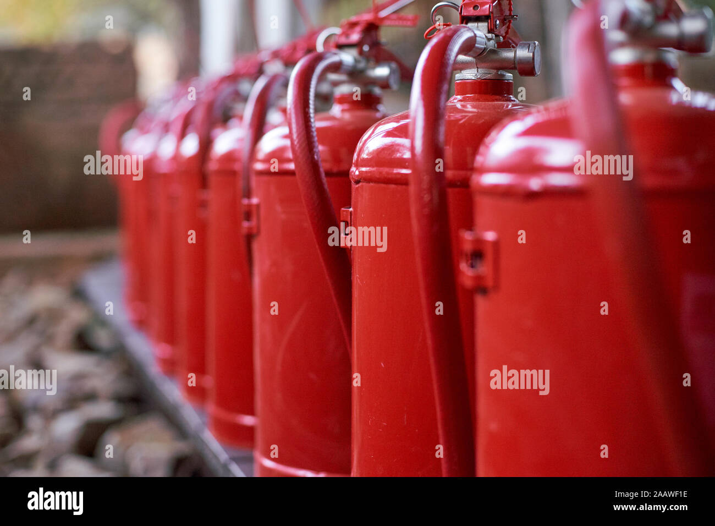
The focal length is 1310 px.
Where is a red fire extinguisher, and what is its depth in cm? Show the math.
Position in the image: (237, 252)
Edges: (220, 438), (263, 51)
Apparent size = sqrt((263 - 220)**2 + (438 - 51)**2) = 389 px
Real size ~ 54.4 cm
Distance from the camera = focal length * real size / apparent size = 1310 * 54.4 / 389 = 183.2 cm
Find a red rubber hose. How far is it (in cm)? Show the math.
Position in the image: (438, 244)
Edges: (431, 40), (452, 473)
Apparent size = sqrt((452 - 431)**2 + (473 - 40)**2) = 434 px
Real size ~ 37.9 cm
Distance from the camera = focal length * real size / apparent size = 1310 * 37.9 / 434 = 114.4 cm
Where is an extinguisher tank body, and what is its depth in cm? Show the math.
Position in the image: (396, 283)
Edges: (376, 475), (456, 82)
Apparent size = sqrt((456 - 376)**2 + (475 - 82)**2) = 401 px
Real size ~ 39.3 cm
Distance from the camera = focal length * real size / apparent size = 1310 * 39.3 / 401 = 128.4 cm
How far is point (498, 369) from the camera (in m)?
1.09
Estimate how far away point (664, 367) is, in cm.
95.8
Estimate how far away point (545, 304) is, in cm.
105.5
